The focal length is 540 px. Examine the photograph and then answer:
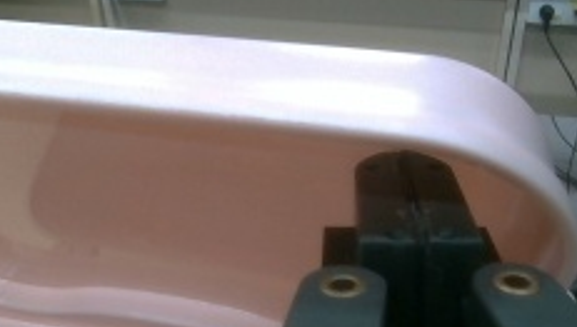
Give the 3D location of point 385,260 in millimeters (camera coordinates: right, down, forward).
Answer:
(14, 14, 78)

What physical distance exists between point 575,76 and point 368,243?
1505mm

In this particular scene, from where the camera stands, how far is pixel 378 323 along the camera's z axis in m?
0.062

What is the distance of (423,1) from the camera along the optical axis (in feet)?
4.706

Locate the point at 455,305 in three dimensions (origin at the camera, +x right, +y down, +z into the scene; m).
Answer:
(0.024, 0.021, 0.076)

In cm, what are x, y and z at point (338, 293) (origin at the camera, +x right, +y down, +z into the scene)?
(0.7, 1.7, 7.0)

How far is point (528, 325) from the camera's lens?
0.197 ft

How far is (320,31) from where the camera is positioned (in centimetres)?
152.4

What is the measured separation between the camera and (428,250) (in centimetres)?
7.6

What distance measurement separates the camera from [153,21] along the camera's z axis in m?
1.621

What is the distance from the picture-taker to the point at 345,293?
0.070m

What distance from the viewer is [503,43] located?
55.76 inches

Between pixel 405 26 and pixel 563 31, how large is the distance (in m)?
0.413

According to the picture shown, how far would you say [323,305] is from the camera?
6.7 cm

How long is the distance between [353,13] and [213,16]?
0.399 metres
